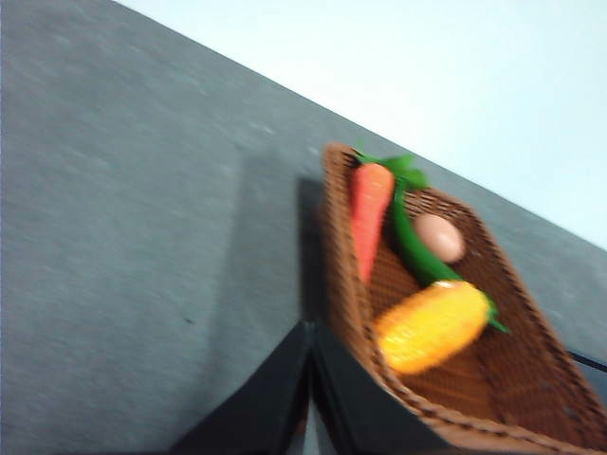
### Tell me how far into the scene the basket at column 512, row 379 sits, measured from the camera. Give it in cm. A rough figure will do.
33cm

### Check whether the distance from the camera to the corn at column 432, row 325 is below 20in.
Yes

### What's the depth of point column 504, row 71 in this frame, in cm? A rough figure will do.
71cm

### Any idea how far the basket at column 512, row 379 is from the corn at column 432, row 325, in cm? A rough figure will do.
10cm

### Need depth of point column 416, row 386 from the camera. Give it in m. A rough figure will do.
0.30m

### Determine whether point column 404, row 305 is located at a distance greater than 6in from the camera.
Yes

